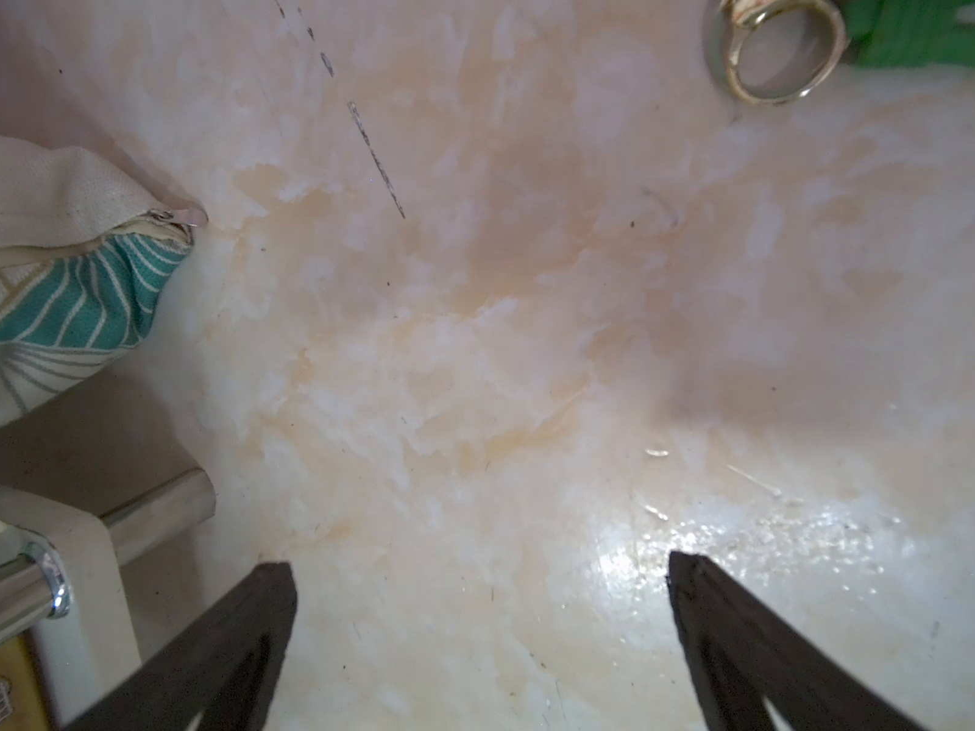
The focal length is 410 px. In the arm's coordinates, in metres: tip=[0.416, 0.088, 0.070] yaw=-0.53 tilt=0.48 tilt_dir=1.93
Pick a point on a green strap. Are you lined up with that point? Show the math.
Green strap: at (899, 31)
Spot straight below the gripper: (542, 482)
Error right in the picture ≈ 0.077 m
Error up in the picture ≈ 0.117 m
Picture right, in the arm's axes = (cos(yaw), sin(yaw)) = (cos(-0.53), sin(-0.53)) = (0.863, -0.506)
Picture up, in the arm's axes = (-sin(yaw), cos(yaw)) = (0.506, 0.863)
Move = error right · picture right + error up · picture up = 0.077 · (0.863, -0.506) + 0.117 · (0.506, 0.863) = (0.126, 0.062) m
Goal = tip + move = (0.416, 0.088) + (0.126, 0.062) = (0.542, 0.150) m
Length of the move = √(0.126² + 0.062²) = 0.140 m
Lined up (within 0.02 m)? 0.140 ≥ 0.02, so no
